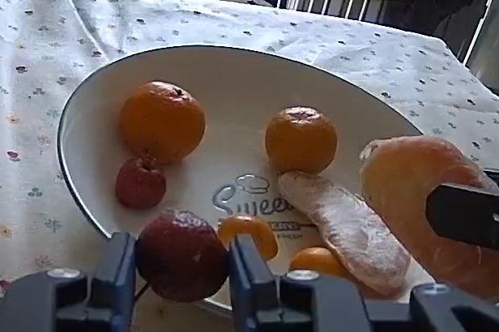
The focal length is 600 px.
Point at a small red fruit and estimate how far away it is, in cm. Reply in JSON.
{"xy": [142, 183], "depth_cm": 28.1}
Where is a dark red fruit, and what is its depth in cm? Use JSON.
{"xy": [185, 256], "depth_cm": 14.1}
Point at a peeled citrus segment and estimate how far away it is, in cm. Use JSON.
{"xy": [347, 226], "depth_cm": 27.0}
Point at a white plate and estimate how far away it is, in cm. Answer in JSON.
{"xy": [104, 84], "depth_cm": 31.9}
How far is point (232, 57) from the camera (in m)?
0.372
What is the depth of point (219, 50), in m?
0.371
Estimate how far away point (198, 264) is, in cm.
14.1
